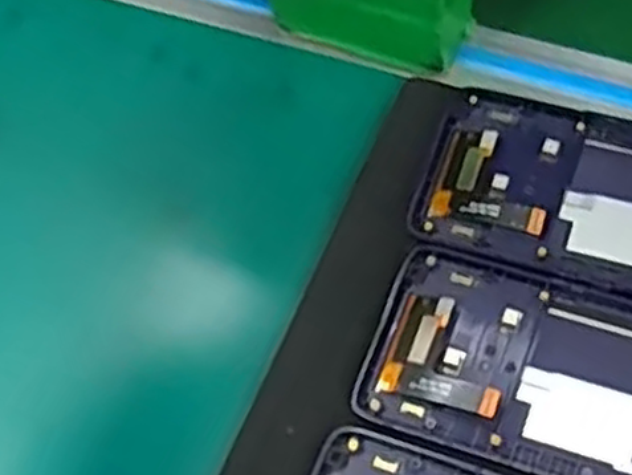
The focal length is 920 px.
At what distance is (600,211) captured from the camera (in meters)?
0.386

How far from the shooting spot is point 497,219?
0.392 meters

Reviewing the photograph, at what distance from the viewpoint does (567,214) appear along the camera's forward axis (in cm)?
38.7

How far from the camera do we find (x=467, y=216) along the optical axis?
0.396 metres

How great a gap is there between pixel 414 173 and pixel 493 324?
3.24 inches

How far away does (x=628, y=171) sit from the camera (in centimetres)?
39.2

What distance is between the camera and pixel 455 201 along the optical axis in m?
0.401

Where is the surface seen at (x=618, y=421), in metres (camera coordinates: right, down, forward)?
(0.120, 0.072, 0.343)

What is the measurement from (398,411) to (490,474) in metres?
0.045

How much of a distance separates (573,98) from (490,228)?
8.0 cm

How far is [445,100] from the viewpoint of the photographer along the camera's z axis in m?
0.426

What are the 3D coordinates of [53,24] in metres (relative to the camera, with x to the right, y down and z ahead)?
(-0.123, -0.103, 0.500)

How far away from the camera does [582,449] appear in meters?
0.340

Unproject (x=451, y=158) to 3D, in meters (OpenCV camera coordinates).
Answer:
(0.062, -0.035, 0.410)

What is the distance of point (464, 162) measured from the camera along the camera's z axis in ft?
1.333

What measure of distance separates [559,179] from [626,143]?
0.116 feet
